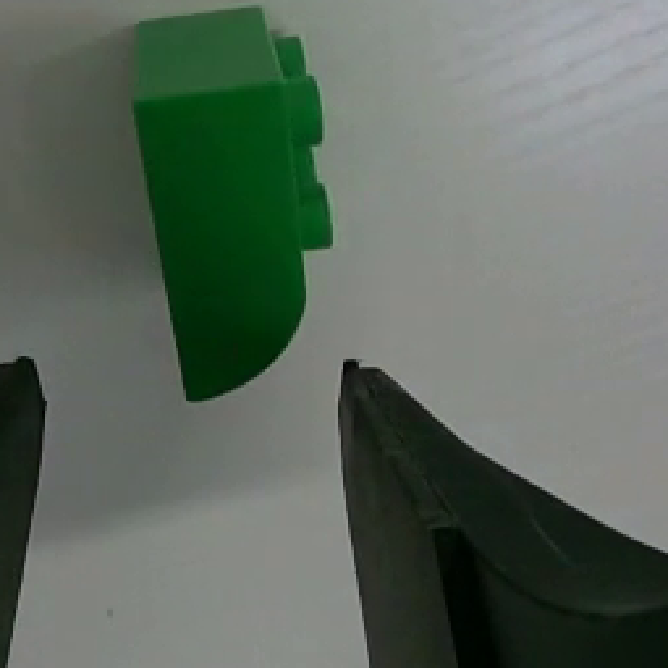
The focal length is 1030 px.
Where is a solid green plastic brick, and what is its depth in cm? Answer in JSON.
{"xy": [226, 95], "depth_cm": 12.6}
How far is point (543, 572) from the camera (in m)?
0.071
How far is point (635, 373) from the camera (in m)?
0.188
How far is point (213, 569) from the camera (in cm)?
20.8
